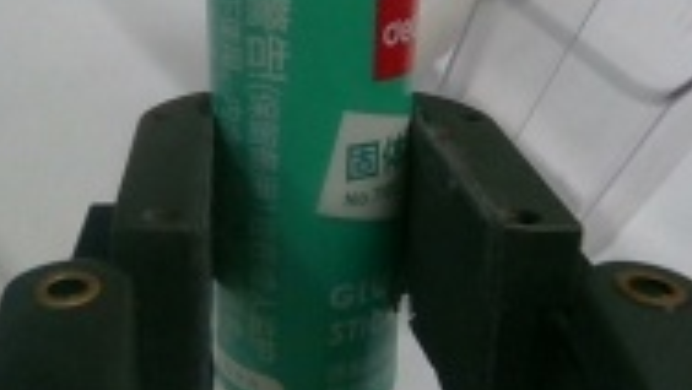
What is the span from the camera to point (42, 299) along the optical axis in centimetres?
6.7

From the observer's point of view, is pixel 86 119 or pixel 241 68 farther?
pixel 86 119

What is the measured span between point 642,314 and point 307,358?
4.1 centimetres

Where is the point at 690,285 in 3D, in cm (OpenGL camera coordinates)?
(3.0, -0.8, -7.7)

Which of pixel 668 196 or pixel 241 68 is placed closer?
pixel 241 68

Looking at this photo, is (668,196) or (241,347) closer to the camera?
(241,347)

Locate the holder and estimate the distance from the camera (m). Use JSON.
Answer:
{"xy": [638, 27], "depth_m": 0.216}

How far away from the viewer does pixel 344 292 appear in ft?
0.316

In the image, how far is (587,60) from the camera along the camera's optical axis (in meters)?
0.159

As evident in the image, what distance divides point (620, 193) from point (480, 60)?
0.048 meters

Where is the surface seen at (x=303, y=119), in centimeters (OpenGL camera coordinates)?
(-0.5, 0.8, -8.8)

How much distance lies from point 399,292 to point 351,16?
1.45 inches

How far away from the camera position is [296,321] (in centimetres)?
9.7

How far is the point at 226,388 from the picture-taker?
10.7 cm

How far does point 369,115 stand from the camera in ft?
0.294

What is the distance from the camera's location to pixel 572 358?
3.05 inches

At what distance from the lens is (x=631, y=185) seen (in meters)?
0.198
